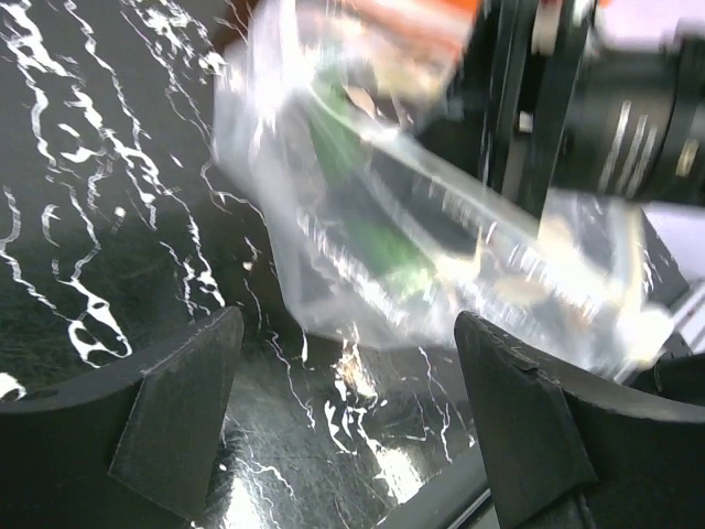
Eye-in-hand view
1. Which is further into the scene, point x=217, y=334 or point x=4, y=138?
Point x=4, y=138 is further.
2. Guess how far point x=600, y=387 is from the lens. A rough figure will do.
0.09 metres from the camera.
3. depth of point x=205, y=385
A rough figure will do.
Roughly 0.12 metres from the viewpoint.
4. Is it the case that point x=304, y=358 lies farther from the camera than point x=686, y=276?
No
